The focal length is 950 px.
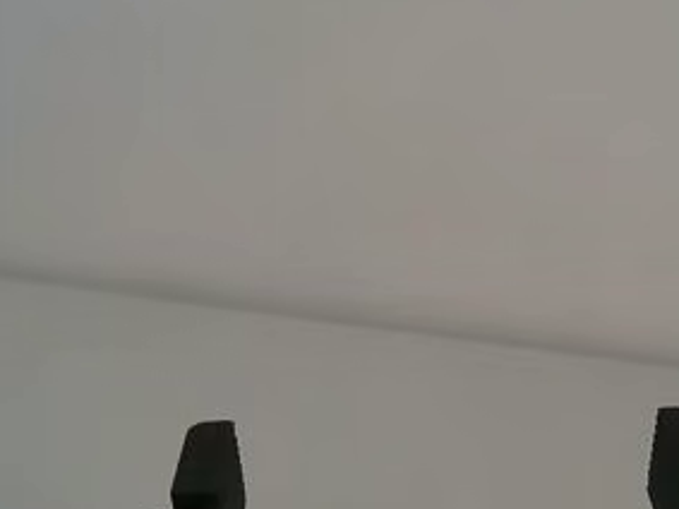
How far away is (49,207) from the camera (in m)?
0.619

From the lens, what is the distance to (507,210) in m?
0.527

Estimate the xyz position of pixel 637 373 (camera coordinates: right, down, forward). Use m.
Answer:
(0.150, 0.060, 0.465)

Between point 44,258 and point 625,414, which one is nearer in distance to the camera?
point 625,414

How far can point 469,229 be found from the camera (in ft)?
1.768

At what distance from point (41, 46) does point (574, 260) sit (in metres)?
0.326

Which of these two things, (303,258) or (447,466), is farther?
(303,258)

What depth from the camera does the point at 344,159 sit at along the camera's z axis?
54.3cm

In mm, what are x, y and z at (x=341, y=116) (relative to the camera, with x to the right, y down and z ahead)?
(2, -75, 532)

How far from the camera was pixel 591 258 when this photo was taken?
52.2cm

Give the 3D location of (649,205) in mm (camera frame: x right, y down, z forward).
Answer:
(165, -26, 499)

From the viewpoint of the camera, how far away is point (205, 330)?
50.8 cm

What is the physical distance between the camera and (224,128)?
0.555 m

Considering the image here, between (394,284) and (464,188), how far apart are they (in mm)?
76

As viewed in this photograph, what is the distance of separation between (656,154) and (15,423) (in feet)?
1.139

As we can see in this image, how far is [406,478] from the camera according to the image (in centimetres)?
41.2

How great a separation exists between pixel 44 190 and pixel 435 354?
0.284m

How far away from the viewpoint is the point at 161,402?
18.20 inches

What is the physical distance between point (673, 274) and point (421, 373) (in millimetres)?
156

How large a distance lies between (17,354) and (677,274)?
1.169ft

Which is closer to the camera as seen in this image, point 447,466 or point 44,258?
point 447,466
